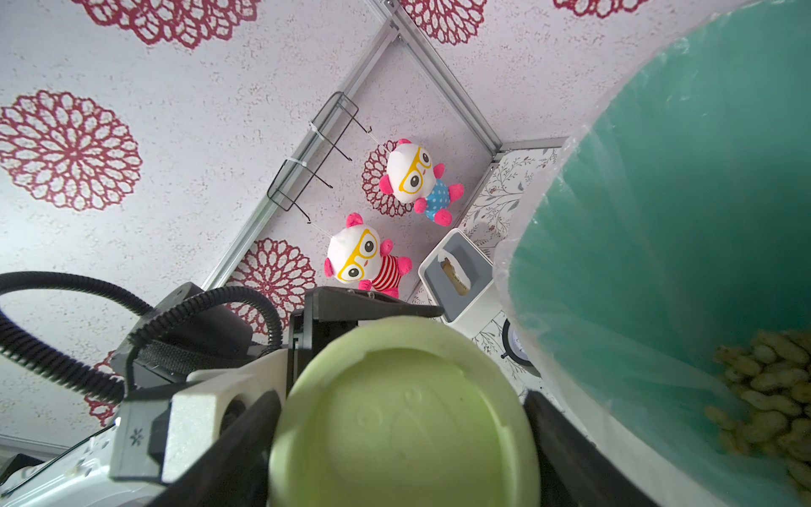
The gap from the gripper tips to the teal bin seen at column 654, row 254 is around 9 inches.
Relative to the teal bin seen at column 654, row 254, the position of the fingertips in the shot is lower.
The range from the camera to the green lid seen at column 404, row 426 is 3 inches.
